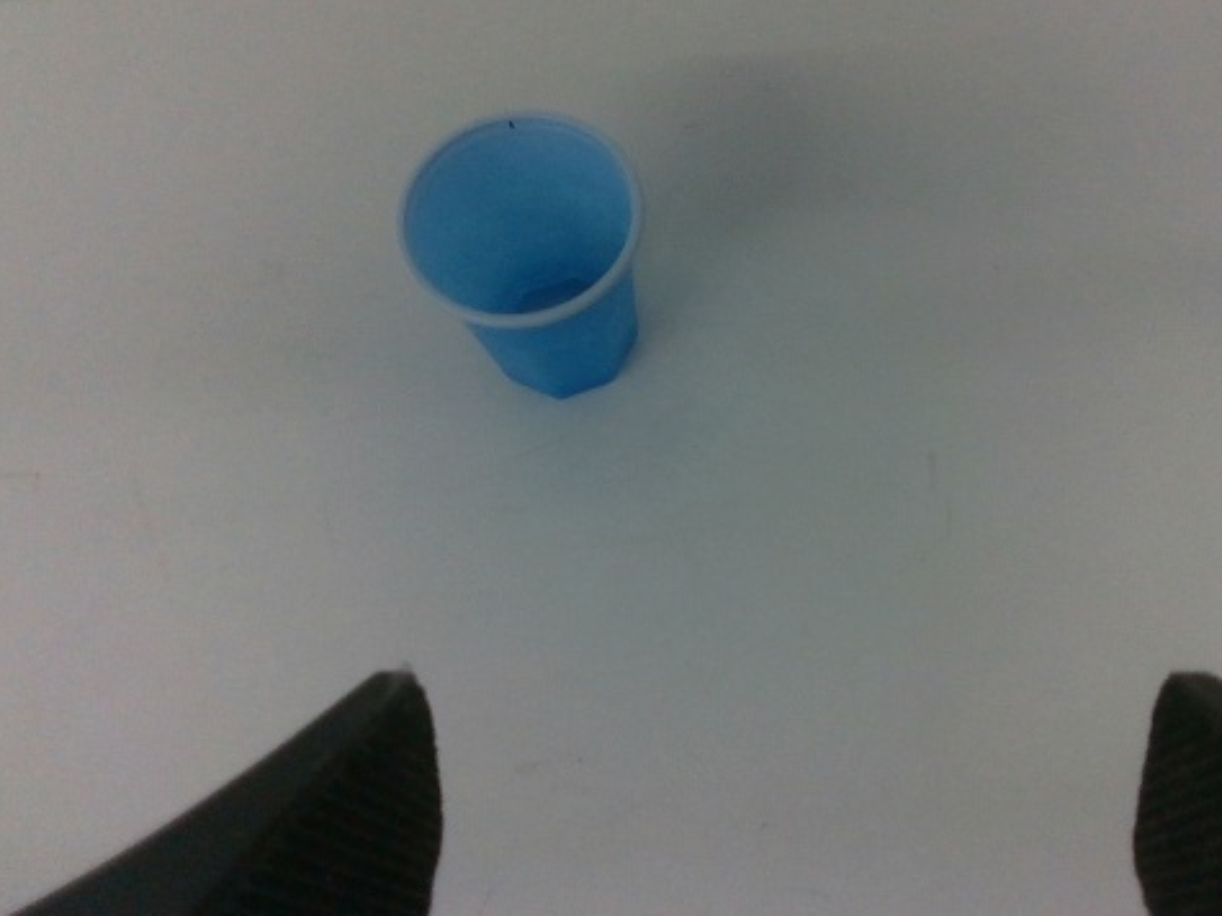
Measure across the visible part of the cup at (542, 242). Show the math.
Physical size ≈ 8.7 cm
Endpoints: (450, 140), (634, 345)
Apparent size = √((634 − 450)² + (345 − 140)²) = 275 px
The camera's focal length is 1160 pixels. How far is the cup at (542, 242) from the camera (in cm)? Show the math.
Depth = focal length × physical size ÷ apparent size = 1160 × 8.7 ÷ 275 = 36.7 cm
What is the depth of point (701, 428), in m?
0.399
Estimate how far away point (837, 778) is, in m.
0.350
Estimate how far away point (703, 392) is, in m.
0.405
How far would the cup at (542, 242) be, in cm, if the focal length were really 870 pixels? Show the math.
Depth = focal length × physical size ÷ apparent size = 870 × 8.7 ÷ 275 = 27.5 cm
